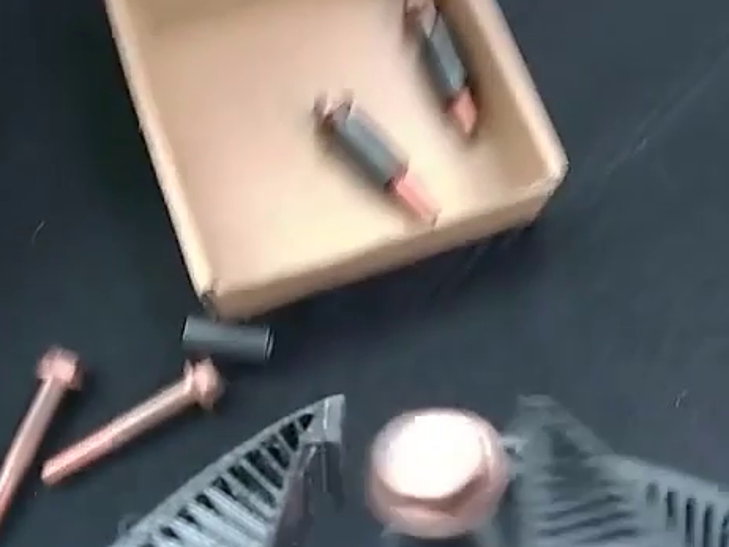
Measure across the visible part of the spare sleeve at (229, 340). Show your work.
Physical size ≈ 3.2 cm
Edges: (184, 333), (270, 347)
Apparent size = √((270 − 184)² + (347 − 333)²) = 87 px
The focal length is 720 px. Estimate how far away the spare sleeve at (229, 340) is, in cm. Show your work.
Depth = focal length × physical size / apparent size = 720 × 3.2 / 87 = 26.5 cm
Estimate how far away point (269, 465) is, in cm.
10.9
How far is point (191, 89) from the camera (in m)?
0.299
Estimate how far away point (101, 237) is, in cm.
29.1
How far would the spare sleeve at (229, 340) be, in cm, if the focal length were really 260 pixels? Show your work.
Depth = focal length × physical size / apparent size = 260 × 3.2 / 87 = 9.6 cm
